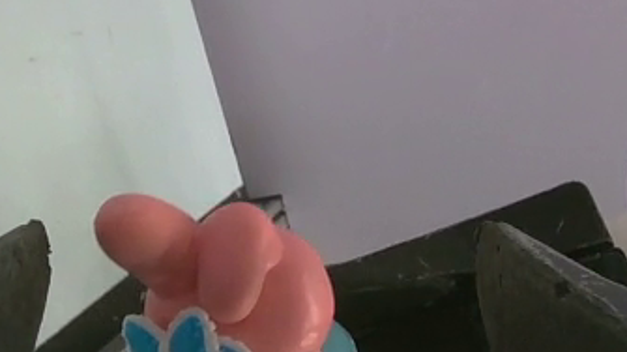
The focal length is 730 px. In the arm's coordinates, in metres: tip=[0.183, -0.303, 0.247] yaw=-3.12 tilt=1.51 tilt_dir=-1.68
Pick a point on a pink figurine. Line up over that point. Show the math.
Pink figurine: pixel (236, 319)
Spot straight below the gripper: (257, 242)
Error right in the image ≈ 0.005 m, after correcting for the viewing angle (in raw pixels, the point is left of the landing spot)
Error up in the image ≈ -0.014 m
Image right, in the arm's axes = (cos(yaw), sin(yaw)) = (cos(-3.12), sin(-3.12)) = (-1.000, -0.022)
Image up, in the arm's axes = (-sin(yaw), cos(yaw)) = (0.022, -1.000)
Move = error right * image right + error up * image up = 0.005 * (-1.000, -0.022) + (-0.014) * (0.022, -1.000) = (-0.005, 0.014) m
New position = tip + move = (0.183, -0.303) + (-0.005, 0.014) = (0.178, -0.289) m
Length of the move = sqrt((-0.005)^2 + 0.014^2) = 0.015 m
Already lined up (within 0.02 m)? 0.015 < 0.02, so yes
